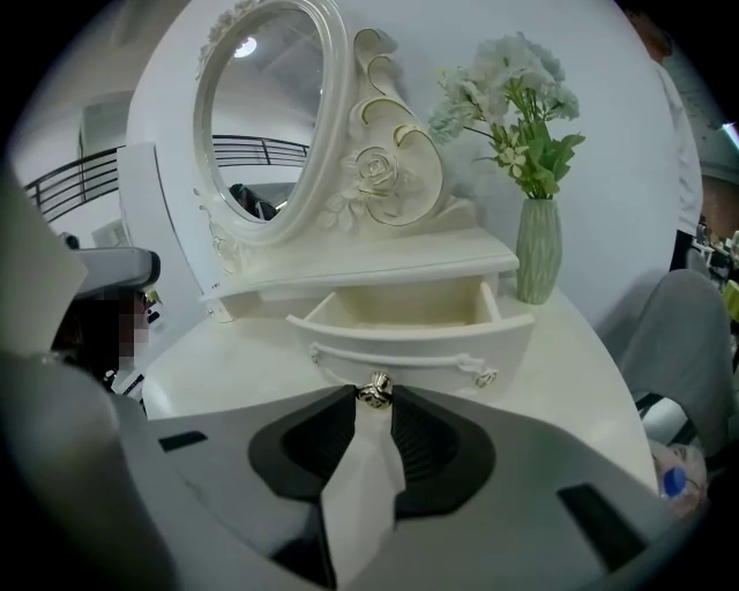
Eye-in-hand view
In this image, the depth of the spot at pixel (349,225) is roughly 10.5 in.
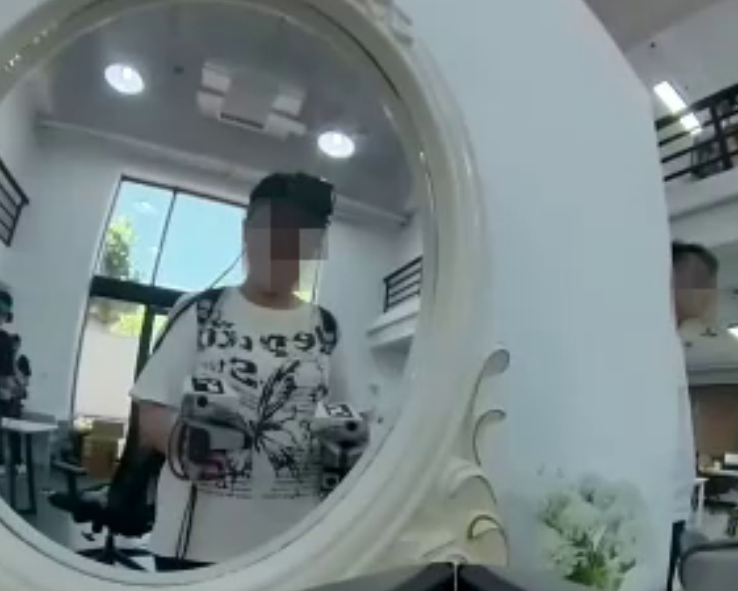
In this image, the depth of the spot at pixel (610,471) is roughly 19.1 in.
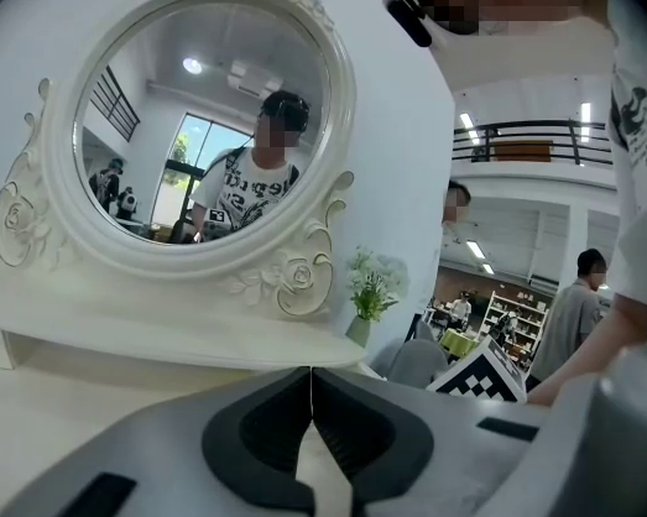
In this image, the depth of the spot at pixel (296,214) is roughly 12.4 in.
